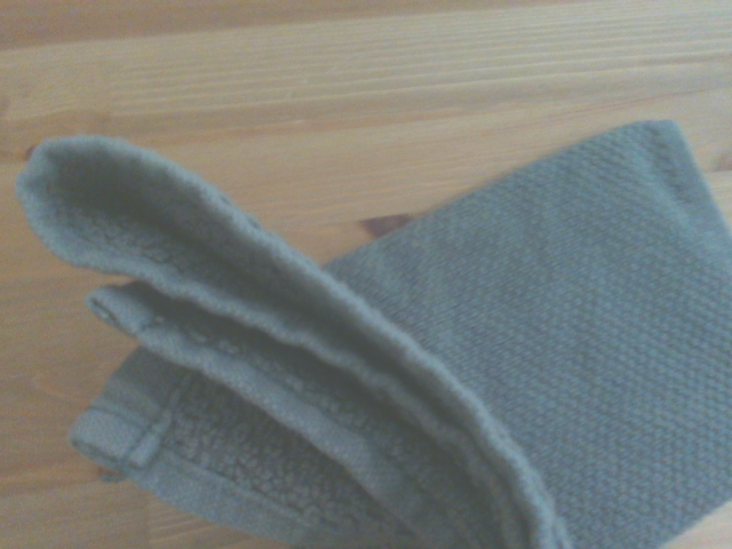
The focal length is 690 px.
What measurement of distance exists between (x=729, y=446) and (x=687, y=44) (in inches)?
8.25

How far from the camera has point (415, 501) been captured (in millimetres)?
264

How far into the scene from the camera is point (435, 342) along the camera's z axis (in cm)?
29.7

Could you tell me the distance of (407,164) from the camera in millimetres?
330

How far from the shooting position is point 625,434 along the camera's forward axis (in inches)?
11.44

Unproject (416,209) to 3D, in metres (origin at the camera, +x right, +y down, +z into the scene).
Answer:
(0.025, -0.034, 0.324)

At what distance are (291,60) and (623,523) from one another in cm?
25.5

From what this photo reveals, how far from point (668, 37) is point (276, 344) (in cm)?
26.6

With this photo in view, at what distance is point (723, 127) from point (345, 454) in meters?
0.257

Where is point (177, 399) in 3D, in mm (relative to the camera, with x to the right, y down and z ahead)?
(-73, 46, 275)

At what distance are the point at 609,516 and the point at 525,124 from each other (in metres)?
0.185

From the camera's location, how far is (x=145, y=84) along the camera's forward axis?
326 millimetres

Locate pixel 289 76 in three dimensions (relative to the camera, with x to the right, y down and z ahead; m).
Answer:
(-0.035, -0.100, 0.336)

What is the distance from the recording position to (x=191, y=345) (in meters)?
0.268

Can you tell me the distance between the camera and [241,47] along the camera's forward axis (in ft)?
1.106

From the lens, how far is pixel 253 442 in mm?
273

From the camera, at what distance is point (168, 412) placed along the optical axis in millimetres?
273
